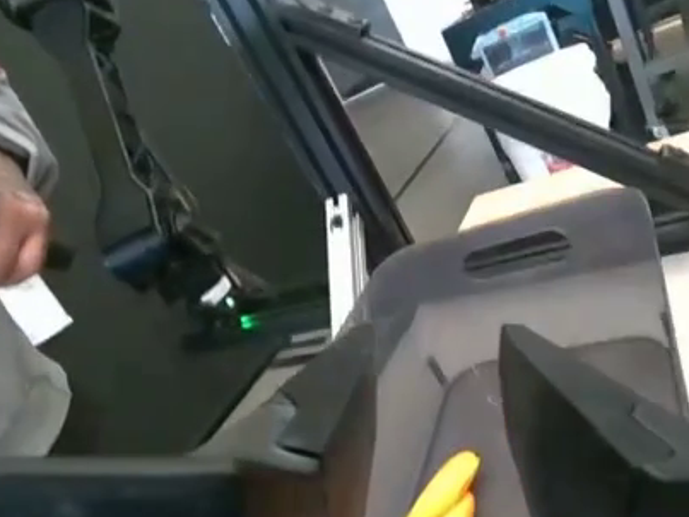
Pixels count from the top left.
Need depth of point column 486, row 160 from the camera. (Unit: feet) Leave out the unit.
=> 10.4
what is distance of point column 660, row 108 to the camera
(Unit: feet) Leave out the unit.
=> 7.1
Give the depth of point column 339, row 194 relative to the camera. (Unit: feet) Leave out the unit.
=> 1.3
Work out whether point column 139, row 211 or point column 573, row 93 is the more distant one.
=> point column 573, row 93
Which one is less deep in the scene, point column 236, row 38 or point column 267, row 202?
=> point column 236, row 38
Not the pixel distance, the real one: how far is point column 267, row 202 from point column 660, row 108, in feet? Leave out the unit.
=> 5.8
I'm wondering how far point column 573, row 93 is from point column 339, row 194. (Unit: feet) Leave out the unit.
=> 5.9
